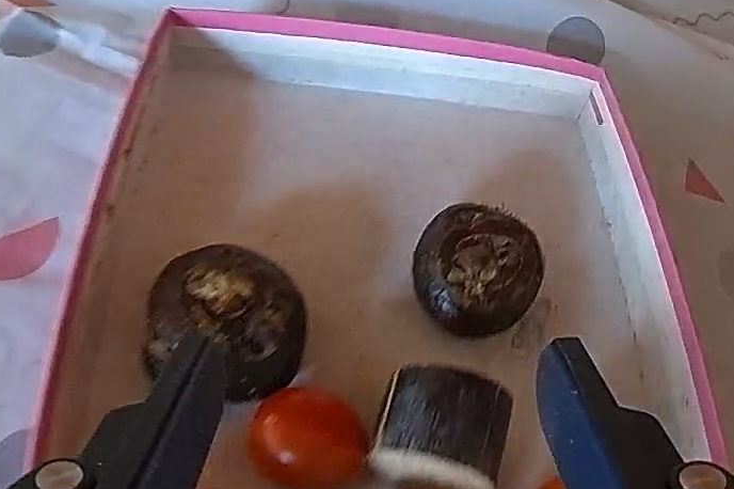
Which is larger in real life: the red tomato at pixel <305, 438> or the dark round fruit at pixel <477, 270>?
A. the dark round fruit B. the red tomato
A. the dark round fruit
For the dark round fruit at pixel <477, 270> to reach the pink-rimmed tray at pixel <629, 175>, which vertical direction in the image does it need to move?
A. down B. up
B. up
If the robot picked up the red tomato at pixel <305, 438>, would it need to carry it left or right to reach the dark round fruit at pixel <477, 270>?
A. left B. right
B. right
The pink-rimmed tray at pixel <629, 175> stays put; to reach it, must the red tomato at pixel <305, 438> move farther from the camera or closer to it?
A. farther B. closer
A. farther
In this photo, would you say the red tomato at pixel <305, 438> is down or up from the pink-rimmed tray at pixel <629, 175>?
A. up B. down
B. down
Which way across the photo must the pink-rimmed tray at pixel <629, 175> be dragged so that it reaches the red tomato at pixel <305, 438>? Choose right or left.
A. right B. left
B. left
